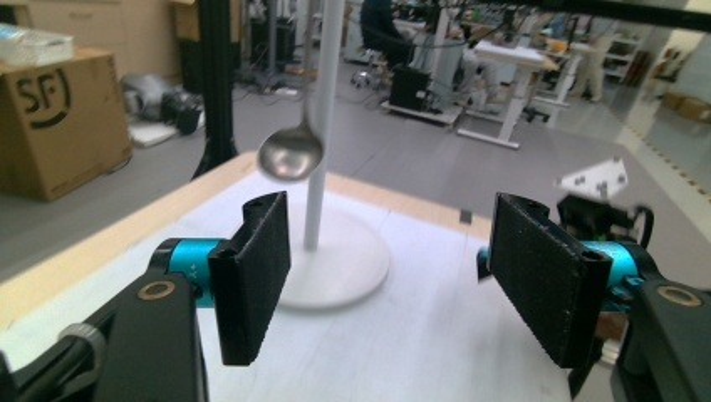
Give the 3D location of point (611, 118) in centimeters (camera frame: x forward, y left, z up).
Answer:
(434.9, -307.6, 100.0)

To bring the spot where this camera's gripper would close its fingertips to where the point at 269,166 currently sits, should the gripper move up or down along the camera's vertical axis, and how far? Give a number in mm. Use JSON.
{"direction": "up", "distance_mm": 42}

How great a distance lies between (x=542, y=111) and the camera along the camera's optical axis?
3.985 meters

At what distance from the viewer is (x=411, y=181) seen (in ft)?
6.810

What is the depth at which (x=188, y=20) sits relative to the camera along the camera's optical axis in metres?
2.638

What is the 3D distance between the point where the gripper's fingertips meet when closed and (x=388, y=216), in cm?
47.0

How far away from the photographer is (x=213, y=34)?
123.1cm

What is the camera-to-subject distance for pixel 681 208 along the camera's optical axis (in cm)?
232.1

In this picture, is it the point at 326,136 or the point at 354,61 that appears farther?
the point at 354,61

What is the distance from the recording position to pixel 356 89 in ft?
12.079

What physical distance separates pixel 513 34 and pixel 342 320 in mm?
3473

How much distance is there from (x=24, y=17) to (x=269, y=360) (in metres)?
2.451

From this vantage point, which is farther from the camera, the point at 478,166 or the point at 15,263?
the point at 478,166

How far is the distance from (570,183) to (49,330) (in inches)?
19.74

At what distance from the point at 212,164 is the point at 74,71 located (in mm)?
671

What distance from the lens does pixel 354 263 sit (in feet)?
1.494

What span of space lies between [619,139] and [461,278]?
13.123ft

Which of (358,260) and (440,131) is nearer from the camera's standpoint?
(358,260)

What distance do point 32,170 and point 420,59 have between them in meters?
2.862

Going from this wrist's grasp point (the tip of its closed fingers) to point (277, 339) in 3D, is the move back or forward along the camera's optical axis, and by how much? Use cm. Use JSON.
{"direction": "forward", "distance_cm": 24.5}

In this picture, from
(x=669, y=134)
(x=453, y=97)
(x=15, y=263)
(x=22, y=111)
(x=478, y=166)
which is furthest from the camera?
(x=669, y=134)

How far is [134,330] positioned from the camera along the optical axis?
56 mm

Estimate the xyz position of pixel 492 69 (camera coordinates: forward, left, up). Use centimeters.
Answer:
(356.3, -134.0, 129.4)

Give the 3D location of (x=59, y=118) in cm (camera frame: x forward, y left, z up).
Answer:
(143.4, 117.7, 33.0)

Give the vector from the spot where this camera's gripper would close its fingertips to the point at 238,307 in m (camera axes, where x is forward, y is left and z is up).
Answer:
(-0.042, 0.033, -0.014)

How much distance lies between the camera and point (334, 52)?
0.350 meters

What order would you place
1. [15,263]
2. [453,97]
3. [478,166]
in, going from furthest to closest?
[453,97]
[478,166]
[15,263]
